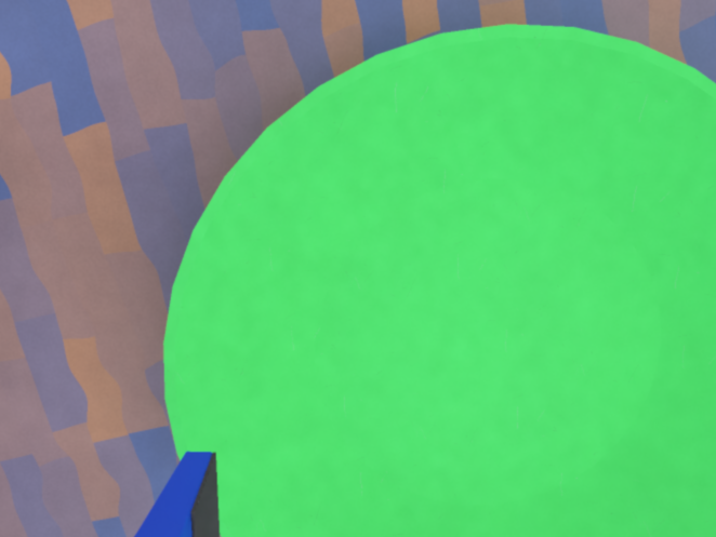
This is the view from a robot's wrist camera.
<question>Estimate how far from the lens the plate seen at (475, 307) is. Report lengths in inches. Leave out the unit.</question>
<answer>8.2</answer>
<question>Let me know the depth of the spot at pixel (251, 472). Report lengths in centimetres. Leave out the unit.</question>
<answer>20.4</answer>
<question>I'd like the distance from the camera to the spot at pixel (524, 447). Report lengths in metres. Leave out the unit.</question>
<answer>0.220</answer>
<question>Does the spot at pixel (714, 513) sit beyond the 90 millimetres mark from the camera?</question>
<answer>yes</answer>
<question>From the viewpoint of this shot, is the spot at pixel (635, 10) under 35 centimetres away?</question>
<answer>yes</answer>
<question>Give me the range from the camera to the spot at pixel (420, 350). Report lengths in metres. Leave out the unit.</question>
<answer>0.210</answer>
